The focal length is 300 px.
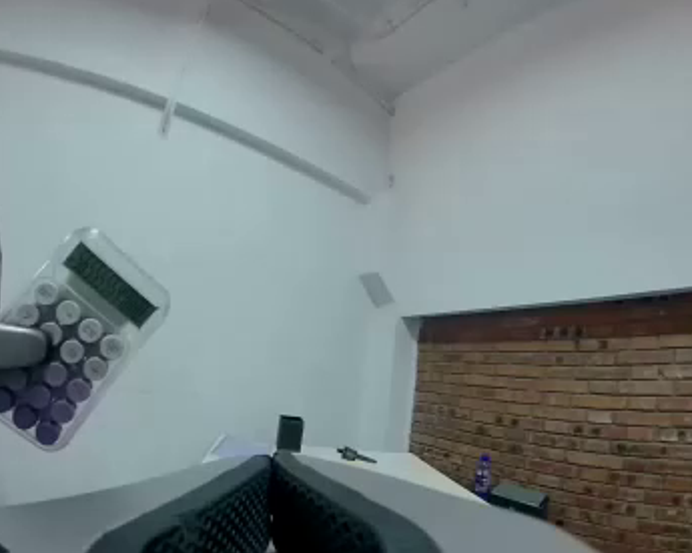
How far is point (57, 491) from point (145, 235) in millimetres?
1264

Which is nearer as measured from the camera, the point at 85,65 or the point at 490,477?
the point at 85,65

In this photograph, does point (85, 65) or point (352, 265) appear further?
point (352, 265)

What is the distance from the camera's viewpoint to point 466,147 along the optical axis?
6.680 ft

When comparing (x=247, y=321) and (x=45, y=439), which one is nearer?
(x=45, y=439)

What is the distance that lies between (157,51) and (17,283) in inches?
59.11

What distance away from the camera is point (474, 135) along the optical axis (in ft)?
6.582

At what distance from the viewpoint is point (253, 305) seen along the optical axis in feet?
5.066

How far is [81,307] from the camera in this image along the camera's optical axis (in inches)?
5.99

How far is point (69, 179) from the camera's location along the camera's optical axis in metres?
0.997

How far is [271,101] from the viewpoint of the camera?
181.8 centimetres

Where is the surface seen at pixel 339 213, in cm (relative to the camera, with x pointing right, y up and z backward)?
(-3.4, 44.1, -212.3)

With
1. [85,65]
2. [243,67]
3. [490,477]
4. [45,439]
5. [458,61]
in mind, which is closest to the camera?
[45,439]

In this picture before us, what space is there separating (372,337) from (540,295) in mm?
1072

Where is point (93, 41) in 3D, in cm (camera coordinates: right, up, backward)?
(-127.8, 136.6, -106.5)

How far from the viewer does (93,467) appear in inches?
33.44

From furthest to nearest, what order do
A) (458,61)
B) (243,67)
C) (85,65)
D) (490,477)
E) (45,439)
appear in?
(458,61) > (243,67) > (490,477) > (85,65) > (45,439)

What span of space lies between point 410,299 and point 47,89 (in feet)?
8.171

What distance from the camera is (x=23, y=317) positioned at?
0.417 feet

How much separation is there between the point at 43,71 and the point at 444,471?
3.270 metres

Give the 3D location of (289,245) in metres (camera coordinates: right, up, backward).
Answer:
(-0.328, 0.188, -1.778)

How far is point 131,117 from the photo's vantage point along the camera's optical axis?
124.3 centimetres

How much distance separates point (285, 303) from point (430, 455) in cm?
135.7
